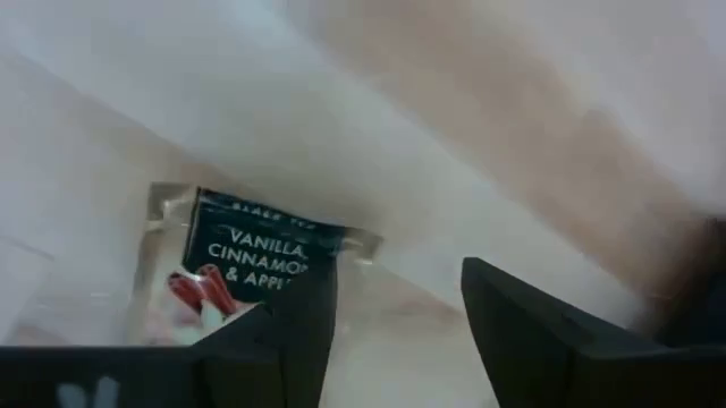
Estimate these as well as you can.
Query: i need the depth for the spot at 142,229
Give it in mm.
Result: 106 millimetres
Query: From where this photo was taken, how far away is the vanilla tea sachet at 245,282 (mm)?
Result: 112 millimetres
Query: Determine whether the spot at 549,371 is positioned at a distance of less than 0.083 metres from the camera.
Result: Yes
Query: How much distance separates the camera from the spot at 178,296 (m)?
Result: 0.109 metres
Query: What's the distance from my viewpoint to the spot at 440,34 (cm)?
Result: 11.0 centimetres
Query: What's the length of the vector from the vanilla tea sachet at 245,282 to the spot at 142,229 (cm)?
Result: 3.3 centimetres
